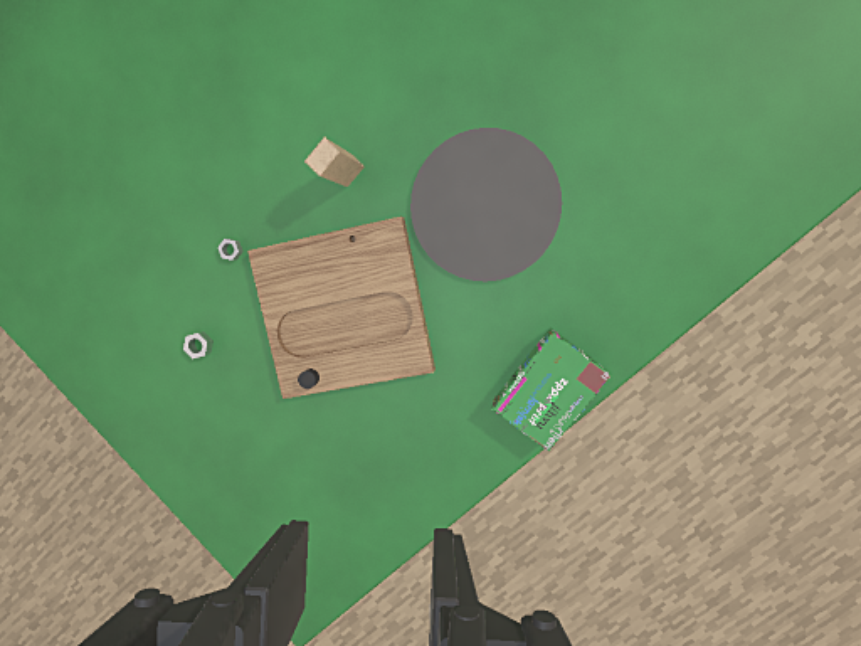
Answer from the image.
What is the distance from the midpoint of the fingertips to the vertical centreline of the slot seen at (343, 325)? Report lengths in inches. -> 3.1
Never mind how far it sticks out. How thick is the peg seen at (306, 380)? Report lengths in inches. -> 0.5
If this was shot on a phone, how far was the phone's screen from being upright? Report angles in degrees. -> 79
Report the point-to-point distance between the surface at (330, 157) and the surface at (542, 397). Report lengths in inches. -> 7.3
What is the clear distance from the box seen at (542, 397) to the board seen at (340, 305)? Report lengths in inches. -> 1.7
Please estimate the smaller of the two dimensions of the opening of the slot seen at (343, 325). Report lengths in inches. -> 1.3
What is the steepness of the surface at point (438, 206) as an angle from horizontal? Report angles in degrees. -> 0
